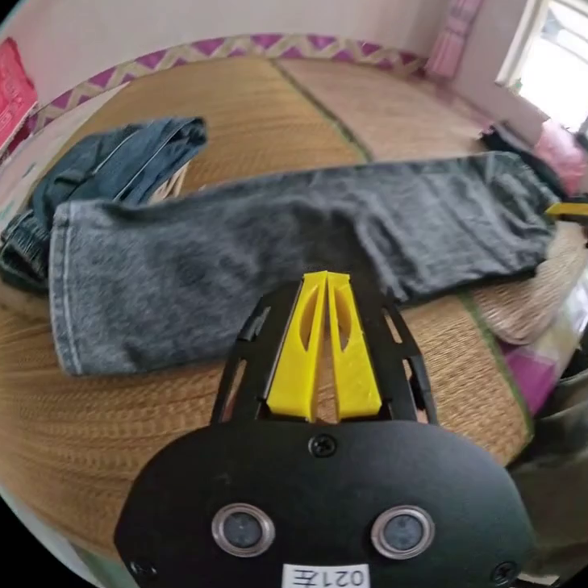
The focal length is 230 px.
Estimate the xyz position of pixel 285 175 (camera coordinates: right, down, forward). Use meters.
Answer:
(-0.025, -0.270, 0.480)

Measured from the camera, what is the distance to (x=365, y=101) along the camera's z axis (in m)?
0.888

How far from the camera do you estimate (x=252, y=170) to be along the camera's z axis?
0.520 metres

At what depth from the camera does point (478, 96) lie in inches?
51.73

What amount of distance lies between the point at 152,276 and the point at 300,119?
73.3 centimetres

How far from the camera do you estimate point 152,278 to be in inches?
13.68

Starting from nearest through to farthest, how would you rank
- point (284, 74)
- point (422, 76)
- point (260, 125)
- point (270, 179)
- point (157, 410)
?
point (157, 410)
point (270, 179)
point (260, 125)
point (284, 74)
point (422, 76)

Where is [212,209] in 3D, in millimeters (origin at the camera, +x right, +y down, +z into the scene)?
(-167, -164, 423)

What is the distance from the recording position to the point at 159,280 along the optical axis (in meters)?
0.350

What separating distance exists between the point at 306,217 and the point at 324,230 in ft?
0.146

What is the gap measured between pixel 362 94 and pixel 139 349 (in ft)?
4.925

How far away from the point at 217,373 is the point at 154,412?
123mm

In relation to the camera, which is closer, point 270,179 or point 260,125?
point 270,179

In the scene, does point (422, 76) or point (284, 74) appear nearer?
point (284, 74)

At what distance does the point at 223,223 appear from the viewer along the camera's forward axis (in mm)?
407

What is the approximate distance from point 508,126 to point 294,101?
2316 millimetres

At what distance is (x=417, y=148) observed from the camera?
0.671m

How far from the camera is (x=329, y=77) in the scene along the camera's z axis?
109.0 cm

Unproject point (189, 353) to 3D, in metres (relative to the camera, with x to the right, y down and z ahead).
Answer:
(-0.160, 0.091, 0.325)

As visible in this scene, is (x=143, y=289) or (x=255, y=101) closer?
(x=143, y=289)

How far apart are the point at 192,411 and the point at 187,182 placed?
0.503m

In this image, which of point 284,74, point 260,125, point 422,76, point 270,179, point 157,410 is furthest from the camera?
point 422,76

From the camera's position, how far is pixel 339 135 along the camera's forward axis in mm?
642
